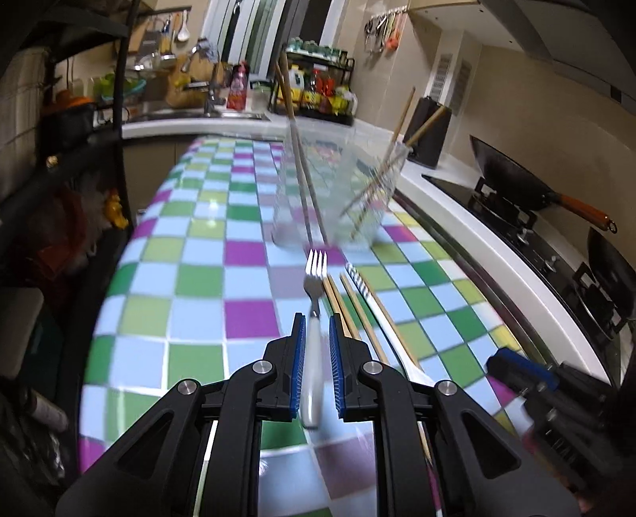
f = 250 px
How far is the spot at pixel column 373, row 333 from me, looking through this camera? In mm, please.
About 224 mm.
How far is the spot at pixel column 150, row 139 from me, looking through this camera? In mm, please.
About 626 mm.
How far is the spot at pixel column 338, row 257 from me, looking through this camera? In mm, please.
About 318 mm.
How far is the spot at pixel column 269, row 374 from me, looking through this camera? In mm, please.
About 74 mm.
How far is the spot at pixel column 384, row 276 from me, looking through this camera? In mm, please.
About 306 mm.
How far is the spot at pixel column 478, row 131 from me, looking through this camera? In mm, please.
About 821 mm.
